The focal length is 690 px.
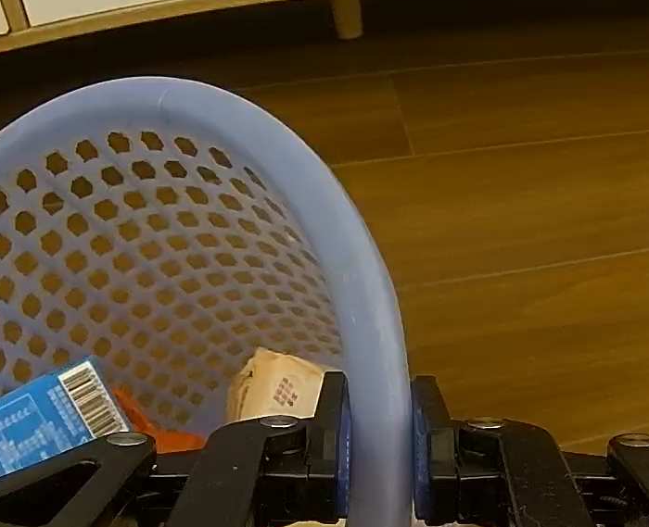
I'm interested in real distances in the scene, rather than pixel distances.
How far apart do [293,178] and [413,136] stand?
1.531 ft

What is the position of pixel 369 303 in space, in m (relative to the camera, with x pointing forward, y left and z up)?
(0.129, -0.008, -0.007)

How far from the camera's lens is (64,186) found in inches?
8.52

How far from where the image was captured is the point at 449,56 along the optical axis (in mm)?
691

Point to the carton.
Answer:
[9,443]

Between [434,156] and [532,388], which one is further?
[434,156]

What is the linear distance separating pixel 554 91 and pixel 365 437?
600 millimetres

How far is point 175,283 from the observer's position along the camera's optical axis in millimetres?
245

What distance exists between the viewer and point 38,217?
22.1 centimetres

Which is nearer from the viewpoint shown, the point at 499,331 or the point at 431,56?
the point at 499,331

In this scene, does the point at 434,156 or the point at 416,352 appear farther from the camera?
the point at 434,156

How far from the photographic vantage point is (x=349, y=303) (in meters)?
0.130

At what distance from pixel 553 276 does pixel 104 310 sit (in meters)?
0.337

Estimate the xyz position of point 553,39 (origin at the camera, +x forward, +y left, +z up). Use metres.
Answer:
(0.699, -0.247, 0.244)

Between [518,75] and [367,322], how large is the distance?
600mm

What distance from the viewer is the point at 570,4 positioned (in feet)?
2.452

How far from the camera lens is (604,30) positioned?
2.322 ft

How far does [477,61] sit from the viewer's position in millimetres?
680
